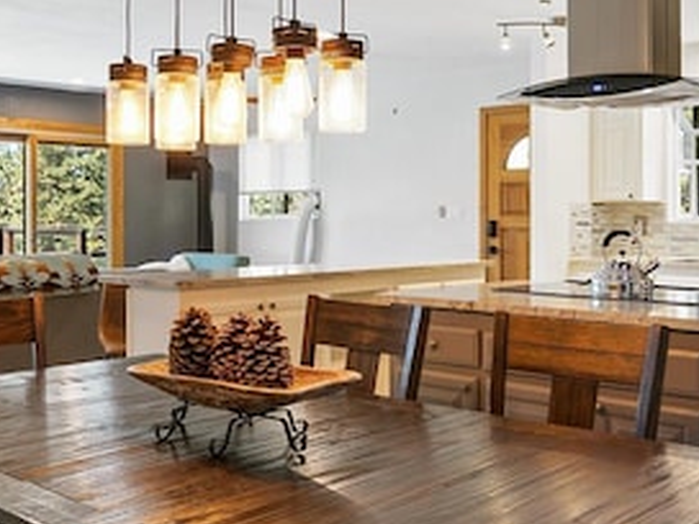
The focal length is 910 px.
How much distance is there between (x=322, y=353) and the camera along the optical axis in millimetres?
4723

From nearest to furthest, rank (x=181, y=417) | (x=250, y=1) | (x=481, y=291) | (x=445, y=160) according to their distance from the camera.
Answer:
(x=181, y=417)
(x=481, y=291)
(x=250, y=1)
(x=445, y=160)

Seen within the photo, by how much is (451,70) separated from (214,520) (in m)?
6.71

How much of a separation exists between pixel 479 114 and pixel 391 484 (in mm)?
6272

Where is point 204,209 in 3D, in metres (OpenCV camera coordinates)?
(-1.58, -0.58, 9.90)

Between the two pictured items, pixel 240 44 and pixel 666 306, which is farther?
pixel 666 306

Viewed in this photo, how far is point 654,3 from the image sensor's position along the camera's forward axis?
10.8ft

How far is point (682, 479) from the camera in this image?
5.06 ft

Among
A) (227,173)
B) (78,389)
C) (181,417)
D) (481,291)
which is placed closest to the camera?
(181,417)

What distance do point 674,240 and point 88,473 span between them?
5417mm

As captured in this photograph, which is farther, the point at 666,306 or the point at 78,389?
the point at 666,306

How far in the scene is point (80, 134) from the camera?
899 centimetres

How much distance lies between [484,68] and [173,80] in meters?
5.64

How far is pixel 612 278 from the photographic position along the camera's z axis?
3504mm

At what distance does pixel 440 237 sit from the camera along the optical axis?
781cm

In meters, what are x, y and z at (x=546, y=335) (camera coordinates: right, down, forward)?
(0.45, 0.17, 2.08)

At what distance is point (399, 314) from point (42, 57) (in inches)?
221

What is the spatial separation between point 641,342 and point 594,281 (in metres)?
1.81

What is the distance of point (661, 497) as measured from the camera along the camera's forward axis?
144 cm

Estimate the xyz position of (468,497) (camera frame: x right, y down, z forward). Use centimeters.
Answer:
(19, 37, 144)

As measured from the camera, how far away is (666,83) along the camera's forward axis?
3.33 meters

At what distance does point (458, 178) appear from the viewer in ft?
25.2

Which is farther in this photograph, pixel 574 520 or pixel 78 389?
pixel 78 389
